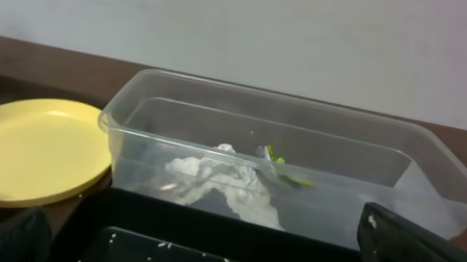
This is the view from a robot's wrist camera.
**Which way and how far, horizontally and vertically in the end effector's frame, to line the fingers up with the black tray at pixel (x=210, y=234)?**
Move the gripper 1.0 centimeters right and 13.1 centimeters down.

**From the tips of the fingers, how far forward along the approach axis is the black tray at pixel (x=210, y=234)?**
Looks like 13.0 centimeters.

